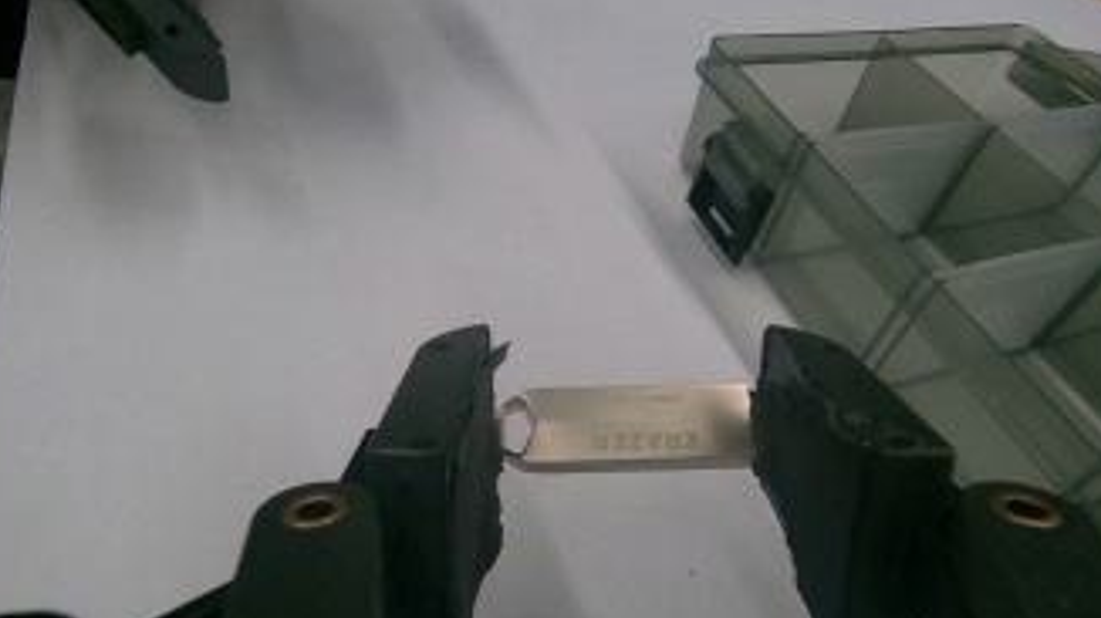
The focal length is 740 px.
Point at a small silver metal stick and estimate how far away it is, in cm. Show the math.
Position in the image: (626, 427)
Edges: (626, 386), (626, 471)
Apparent span = 471 − 386 = 85 px
Physical span ≈ 1.1 cm
Depth = focal length × physical span / apparent span = 740 × 1.1 / 85 = 9.6 cm
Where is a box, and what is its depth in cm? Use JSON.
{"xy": [1035, 221], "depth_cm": 19.4}
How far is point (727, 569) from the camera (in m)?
0.15
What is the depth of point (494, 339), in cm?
18.0
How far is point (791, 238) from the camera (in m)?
0.19
